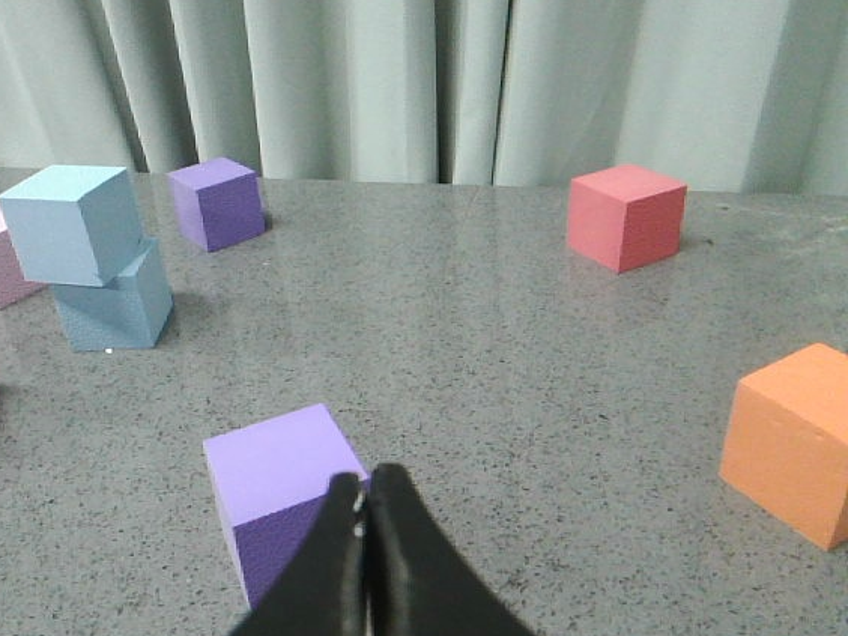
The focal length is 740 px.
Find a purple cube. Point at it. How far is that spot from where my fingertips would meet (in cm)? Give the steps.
Where the fingertips would meet: at (381, 525), depth ≈ 11.7 cm
Purple cube: at (218, 203), depth ≈ 64.8 cm
Ahead = object depth − fingertip depth = 64.8 − 11.7 = 53.1 cm
Right of the fingertips ≈ -12.8 cm
Down from the fingertips ≈ -13.6 cm
Total distance = √(ahead² + right² + down²) = √(53.1² + (-12.8)² + (-13.6)²) = 56.3 cm
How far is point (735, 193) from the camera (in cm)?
69.3
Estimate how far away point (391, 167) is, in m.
0.782
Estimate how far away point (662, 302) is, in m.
0.540
